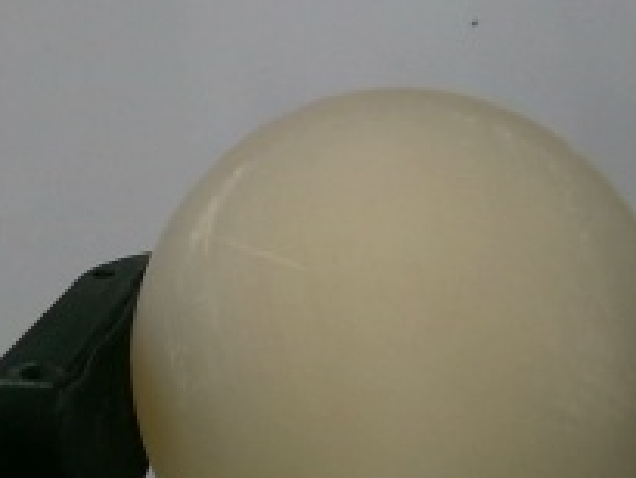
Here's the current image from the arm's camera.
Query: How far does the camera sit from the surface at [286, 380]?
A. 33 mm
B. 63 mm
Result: B
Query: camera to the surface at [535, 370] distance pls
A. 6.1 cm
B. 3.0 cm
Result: A
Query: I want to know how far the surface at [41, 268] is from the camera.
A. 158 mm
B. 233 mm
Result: A
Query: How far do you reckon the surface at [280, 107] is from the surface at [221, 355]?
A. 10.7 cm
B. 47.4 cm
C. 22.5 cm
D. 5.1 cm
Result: A
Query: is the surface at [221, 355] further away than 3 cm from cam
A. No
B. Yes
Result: B
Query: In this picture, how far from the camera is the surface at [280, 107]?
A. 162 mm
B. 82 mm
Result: A
